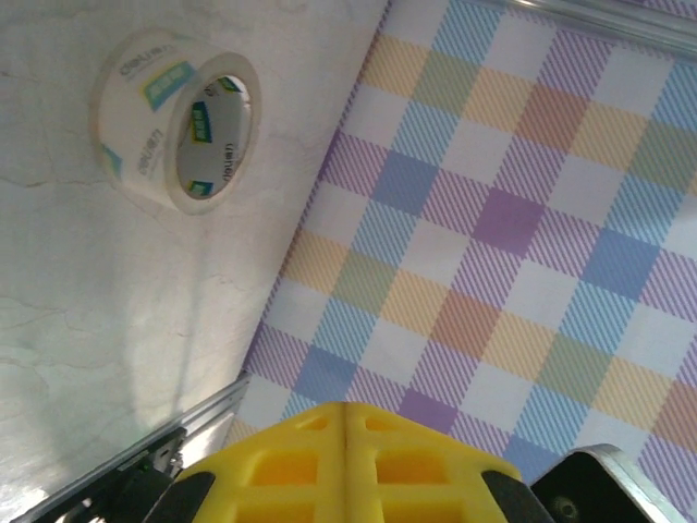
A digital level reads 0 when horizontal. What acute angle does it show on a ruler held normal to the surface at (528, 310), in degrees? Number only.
1

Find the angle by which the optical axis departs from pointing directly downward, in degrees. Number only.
81

